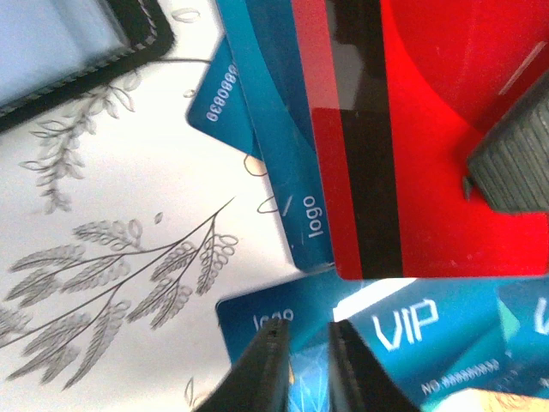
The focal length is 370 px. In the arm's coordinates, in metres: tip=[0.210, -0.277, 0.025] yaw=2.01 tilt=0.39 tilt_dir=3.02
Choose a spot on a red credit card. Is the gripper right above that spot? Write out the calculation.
Red credit card: pixel (421, 68)
Spot straight below the gripper: (299, 316)
Error right in the picture ≈ 0.022 m
Error up in the picture ≈ 0.064 m
Picture right, in the arm's axes = (cos(yaw), sin(yaw)) = (cos(2.01), sin(2.01)) = (-0.425, 0.905)
Picture up, in the arm's axes = (-sin(yaw), cos(yaw)) = (-0.905, -0.425)
Move = error right * picture right + error up * picture up = 0.022 * (-0.425, 0.905) + 0.064 * (-0.905, -0.425) = (-0.067, -0.007) m
Goal = tip + move = (0.210, -0.277) + (-0.067, -0.007) = (0.143, -0.284) m
Distance to move = sqrt((-0.067)^2 + (-0.007)^2) = 0.067 m
Lined up (within 0.02 m)? 0.067 >= 0.02, so no
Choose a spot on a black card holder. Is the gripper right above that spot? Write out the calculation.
Black card holder: pixel (146, 30)
Spot straight below the gripper: (299, 316)
Error right in the picture ≈ -0.037 m
Error up in the picture ≈ 0.078 m
Picture right, in the arm's axes = (cos(yaw), sin(yaw)) = (cos(2.01), sin(2.01)) = (-0.425, 0.905)
Picture up, in the arm's axes = (-sin(yaw), cos(yaw)) = (-0.905, -0.425)
Move = error right * picture right + error up * picture up = -0.037 * (-0.425, 0.905) + 0.078 * (-0.905, -0.425) = (-0.055, -0.067) m
Goal = tip + move = (0.210, -0.277) + (-0.055, -0.067) = (0.155, -0.344) m
Distance to move = sqrt((-0.055)^2 + (-0.067)^2) = 0.087 m
Lined up (within 0.02 m)? 0.087 >= 0.02, so no
